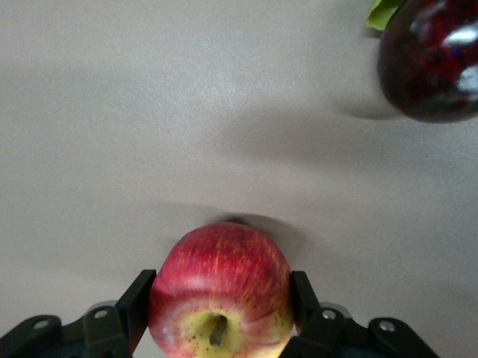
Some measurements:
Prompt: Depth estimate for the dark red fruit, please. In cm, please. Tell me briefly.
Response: The depth is 10.3cm.

